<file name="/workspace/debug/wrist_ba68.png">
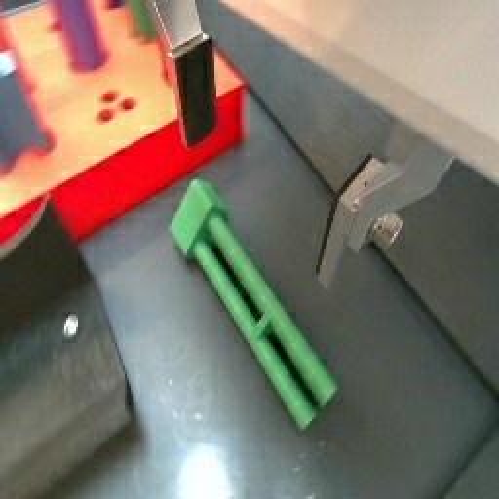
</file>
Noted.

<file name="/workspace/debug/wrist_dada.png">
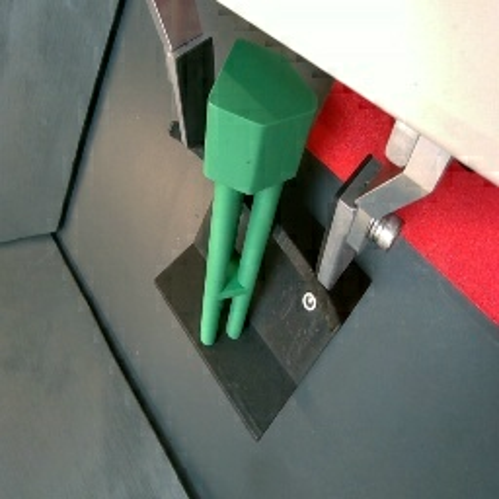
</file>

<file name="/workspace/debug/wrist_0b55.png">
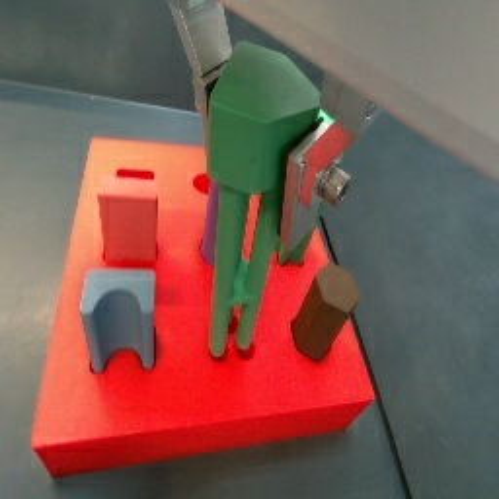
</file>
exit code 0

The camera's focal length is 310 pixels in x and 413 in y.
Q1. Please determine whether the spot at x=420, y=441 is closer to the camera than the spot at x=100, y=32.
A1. Yes

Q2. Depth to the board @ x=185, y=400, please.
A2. Depth: 19.8 centimeters.

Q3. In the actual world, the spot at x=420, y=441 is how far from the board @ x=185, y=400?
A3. Just about 19.6 centimeters.

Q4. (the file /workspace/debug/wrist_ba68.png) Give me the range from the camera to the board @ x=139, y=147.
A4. It's about 24.7 centimeters away.

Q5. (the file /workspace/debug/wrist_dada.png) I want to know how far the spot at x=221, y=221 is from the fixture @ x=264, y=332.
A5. About 10.8 centimeters, straight-line.

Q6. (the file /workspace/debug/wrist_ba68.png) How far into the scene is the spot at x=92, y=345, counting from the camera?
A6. Maybe 21.3 centimeters.

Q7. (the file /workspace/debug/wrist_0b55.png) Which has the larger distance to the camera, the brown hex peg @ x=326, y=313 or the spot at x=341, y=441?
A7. The spot at x=341, y=441 lies farther out.

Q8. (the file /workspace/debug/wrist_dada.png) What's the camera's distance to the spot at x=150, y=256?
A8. 29.7 centimeters, roughly.

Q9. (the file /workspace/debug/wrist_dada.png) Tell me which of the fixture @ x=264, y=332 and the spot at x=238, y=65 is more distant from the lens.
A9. The fixture @ x=264, y=332 is the more distant one.

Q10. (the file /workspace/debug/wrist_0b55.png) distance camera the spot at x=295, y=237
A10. The spot at x=295, y=237 sits about 14.0 centimeters away.

